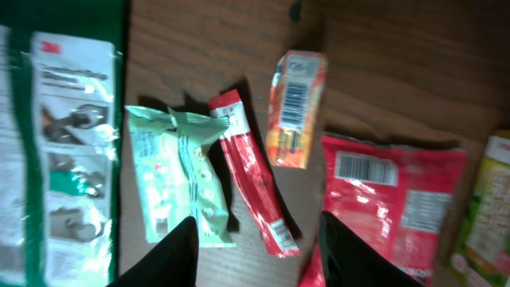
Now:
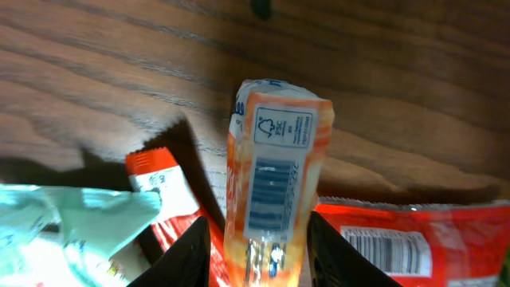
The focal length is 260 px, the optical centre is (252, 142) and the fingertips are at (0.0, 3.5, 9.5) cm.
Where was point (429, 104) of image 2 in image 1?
[401, 78]
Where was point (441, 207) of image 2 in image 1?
[409, 147]
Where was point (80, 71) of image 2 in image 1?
[192, 49]
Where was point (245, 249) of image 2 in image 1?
[277, 134]
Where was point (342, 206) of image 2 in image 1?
[339, 139]
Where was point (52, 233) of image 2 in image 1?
[172, 131]
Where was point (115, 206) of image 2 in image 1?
[203, 123]
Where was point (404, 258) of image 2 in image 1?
[378, 173]
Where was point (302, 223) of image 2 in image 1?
[310, 121]
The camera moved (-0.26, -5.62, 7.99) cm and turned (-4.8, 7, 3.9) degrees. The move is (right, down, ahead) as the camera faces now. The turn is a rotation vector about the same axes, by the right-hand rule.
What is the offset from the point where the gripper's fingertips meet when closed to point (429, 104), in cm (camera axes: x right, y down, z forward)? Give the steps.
Same point in image 1: (401, 78)
Lens distortion: small
Without the rotation = (401, 78) rotated by (4.8, -7, -3.9) degrees = (359, 50)
Disparity in x = 359 − 429 = -70 px
Pixels from centre = 359 − 252 = 107 px
Depth = (focal length × move right − pixels from centre × move ahead) / disparity = (260 × (-0.26) − 107 × 7.99) / (-70) = (-67.6 − 854.93) / (-70) = -922.53 / (-70) = 13.2 cm
Right of the camera = (x − centre x) × depth / focal length = (429 − 252) × 13.2 / 260 = 9.0 cm
Down from the camera = (y − centre y) × depth / focal length = (104 − 142) × 13.2 / 260 = -1.9 cm
Offset = (right, down, depth) − fingertips = (9.0, -1.9, 13.2) − (0.0, 3.5, 9.5) = (9.0, -5.4, 3.7) cm
Is that point where the fingertips would close? no
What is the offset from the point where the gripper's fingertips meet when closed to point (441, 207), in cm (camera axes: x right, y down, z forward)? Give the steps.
Same point in image 1: (409, 147)
Lens distortion: small
Without the rotation = (409, 147) rotated by (4.8, -7, -3.9) degrees = (368, 117)
Disparity in y = 117 − 207 = -90 px
Pixels from centre = 117 − 142 = -25 px
Depth = (focal length × move down − pixels from centre × move ahead) / disparity = (260 × (-5.62) − (-25) × 7.99) / (-90) = (-1461.2 − (-199.75)) / (-90) = -1261.45 / (-90) = 14.0 cm
Right of the camera ≈ 10.3 cm
Down from the camera ≈ 3.6 cm
Offset = (right, down, depth) − fingertips = (10.3, 3.6, 14.0) − (0.0, 3.5, 9.5) = (10.3, 0.1, 4.5) cm
Is that point where the fingertips would close? no
